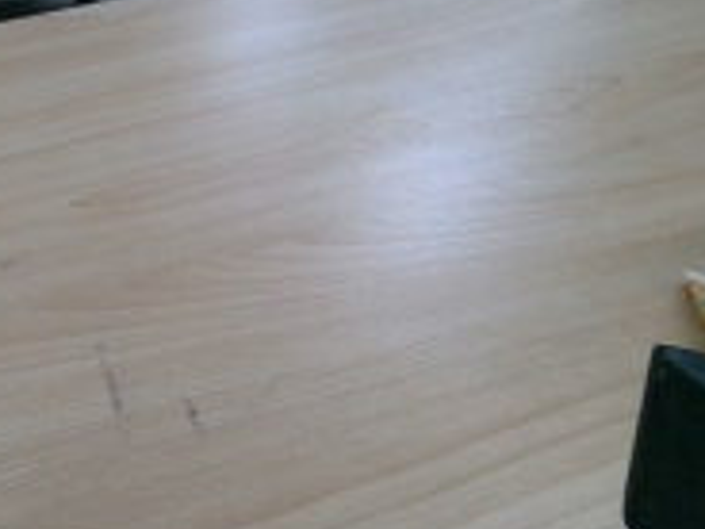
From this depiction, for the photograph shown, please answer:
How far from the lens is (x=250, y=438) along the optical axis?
237mm

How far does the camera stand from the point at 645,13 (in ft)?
1.551

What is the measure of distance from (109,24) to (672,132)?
276 mm

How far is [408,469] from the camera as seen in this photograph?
0.770 feet

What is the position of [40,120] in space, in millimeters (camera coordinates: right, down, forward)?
(-141, -66, 364)

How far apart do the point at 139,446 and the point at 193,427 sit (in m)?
0.017

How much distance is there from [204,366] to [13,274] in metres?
0.084

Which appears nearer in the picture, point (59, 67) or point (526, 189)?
point (526, 189)

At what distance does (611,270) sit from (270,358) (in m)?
0.125

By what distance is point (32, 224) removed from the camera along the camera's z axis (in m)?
0.305

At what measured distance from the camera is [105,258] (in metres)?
0.294

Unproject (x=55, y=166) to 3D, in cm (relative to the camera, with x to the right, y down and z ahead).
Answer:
(-12.4, -4.2, 33.6)

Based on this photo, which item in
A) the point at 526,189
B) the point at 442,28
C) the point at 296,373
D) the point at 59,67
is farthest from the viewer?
the point at 442,28

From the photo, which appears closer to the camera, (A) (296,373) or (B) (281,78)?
(A) (296,373)

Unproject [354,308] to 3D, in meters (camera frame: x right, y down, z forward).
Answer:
(-0.001, 0.015, 0.285)

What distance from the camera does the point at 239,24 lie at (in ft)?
1.464

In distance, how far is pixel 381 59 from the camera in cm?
42.2

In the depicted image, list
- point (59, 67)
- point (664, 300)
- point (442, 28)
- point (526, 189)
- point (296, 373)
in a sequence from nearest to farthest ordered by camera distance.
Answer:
point (296, 373), point (664, 300), point (526, 189), point (59, 67), point (442, 28)

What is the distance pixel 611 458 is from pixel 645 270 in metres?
0.088

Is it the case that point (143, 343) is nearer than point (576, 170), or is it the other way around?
point (143, 343)

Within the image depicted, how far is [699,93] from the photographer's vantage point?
0.410 meters

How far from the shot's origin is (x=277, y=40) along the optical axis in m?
0.435

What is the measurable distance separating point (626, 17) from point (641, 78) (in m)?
0.064
